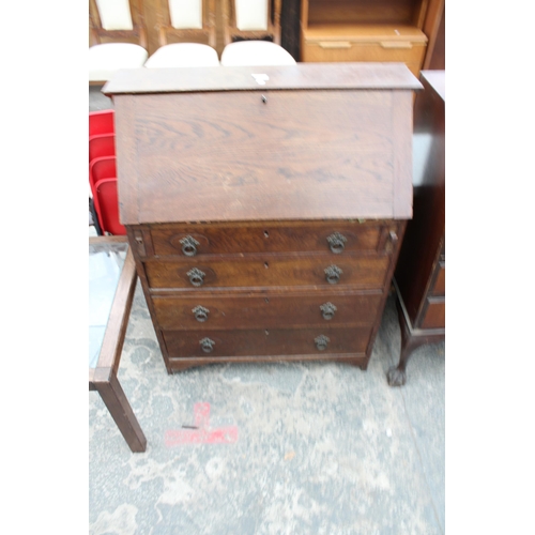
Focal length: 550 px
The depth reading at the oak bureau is one hundred forty-nine centimetres.
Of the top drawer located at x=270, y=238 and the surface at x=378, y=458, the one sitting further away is the surface at x=378, y=458.
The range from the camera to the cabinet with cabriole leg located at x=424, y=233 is one hundred seventy-one centimetres.
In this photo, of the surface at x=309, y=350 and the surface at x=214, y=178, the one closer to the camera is the surface at x=214, y=178.
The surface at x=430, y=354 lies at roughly two hundred ten centimetres from the camera.
